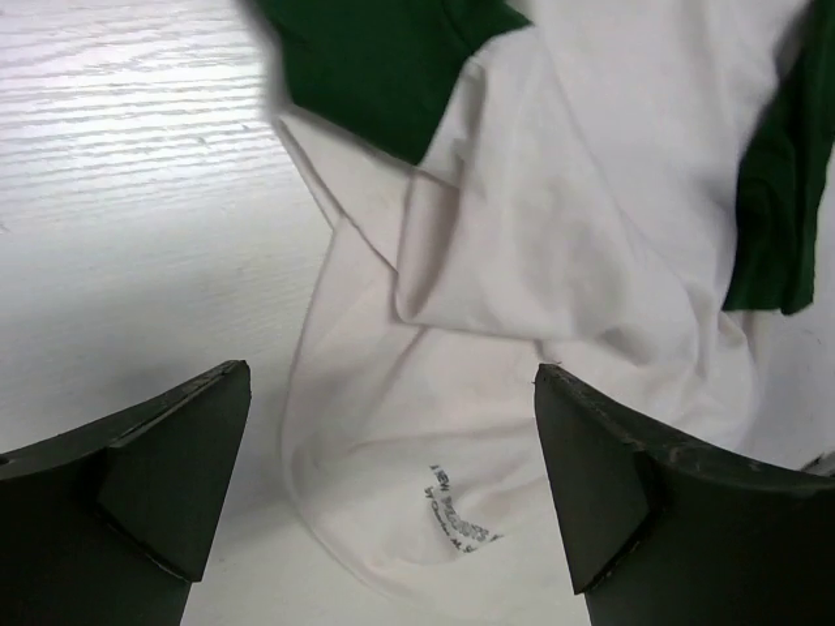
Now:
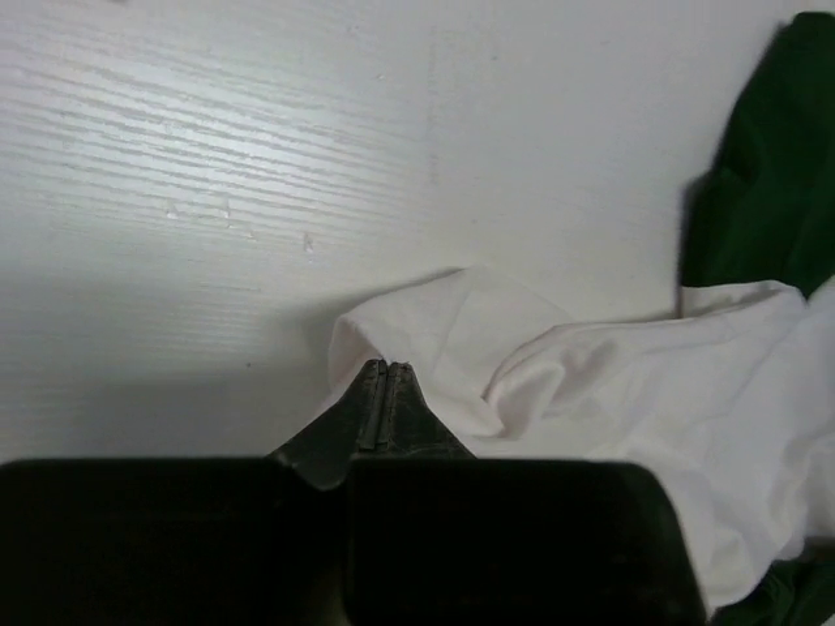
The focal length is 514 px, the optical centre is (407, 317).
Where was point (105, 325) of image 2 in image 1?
out of view
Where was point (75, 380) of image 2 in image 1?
out of view
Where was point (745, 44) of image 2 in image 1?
out of view
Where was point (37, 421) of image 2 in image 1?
out of view
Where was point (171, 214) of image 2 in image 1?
out of view
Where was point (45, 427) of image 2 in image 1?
out of view
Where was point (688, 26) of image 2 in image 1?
out of view
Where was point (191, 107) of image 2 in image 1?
out of view
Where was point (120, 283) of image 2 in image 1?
out of view
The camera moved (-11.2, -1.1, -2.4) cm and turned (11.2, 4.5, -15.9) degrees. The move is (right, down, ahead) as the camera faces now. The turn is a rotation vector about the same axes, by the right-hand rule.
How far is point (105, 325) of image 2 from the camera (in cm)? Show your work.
In image 1: out of view, so can't triangulate
Depth by eye ~ 17.4 cm
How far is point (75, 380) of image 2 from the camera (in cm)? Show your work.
In image 1: out of view, so can't triangulate
Depth by eye ~ 17.2 cm
